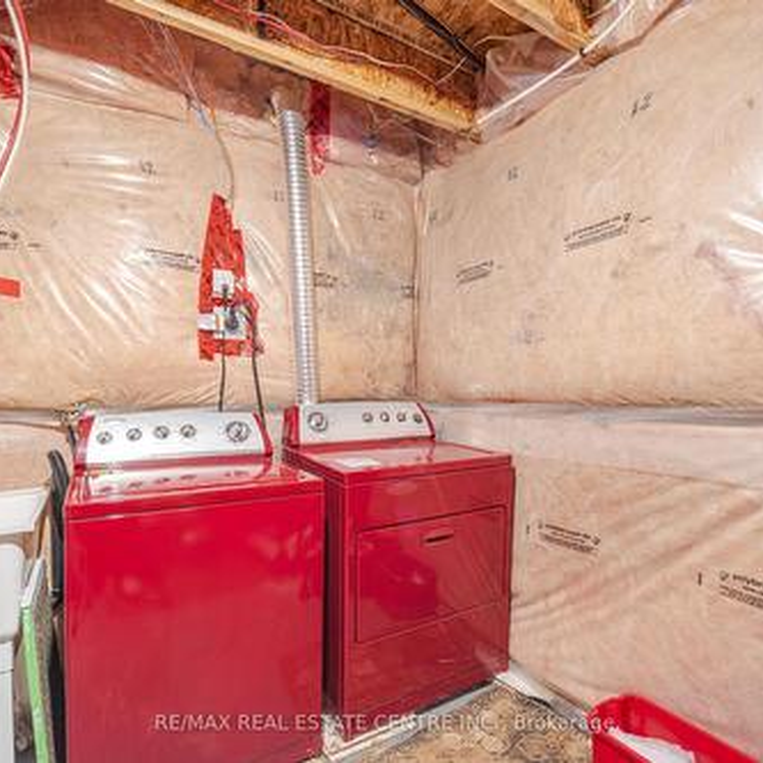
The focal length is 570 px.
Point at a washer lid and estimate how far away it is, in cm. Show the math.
Pixel: (184, 486)
Edge pixels: (67, 496), (319, 480)
Span in pixels = sqrt((319 - 67)^2 + (496 - 480)^2) = 253 px
Actual span: about 70.6 cm
Distance from the camera = focal length * actual span / span in pixels = 570 * 70.6 / 253 = 159.1 cm
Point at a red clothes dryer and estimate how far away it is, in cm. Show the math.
Pixel: (406, 557)
Edge pixels: (386, 404), (425, 706)
Span in pixels = sqrt((425 - 386)^2 + (706 - 404)^2) = 305 px
Actual span: about 102.8 cm
Distance from the camera = focal length * actual span / span in pixels = 570 * 102.8 / 305 = 192.1 cm
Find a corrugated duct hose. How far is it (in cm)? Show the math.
Pixel: (301, 255)
Edge pixels: (292, 111), (308, 404)
Span in pixels = sqrt((308 - 292)^2 + (404 - 111)^2) = 293 px
Actual span: about 120.8 cm
Distance from the camera = focal length * actual span / span in pixels = 570 * 120.8 / 293 = 235.0 cm
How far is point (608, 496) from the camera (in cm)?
184.8
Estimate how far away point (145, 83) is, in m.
2.100
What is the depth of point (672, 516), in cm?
168.3
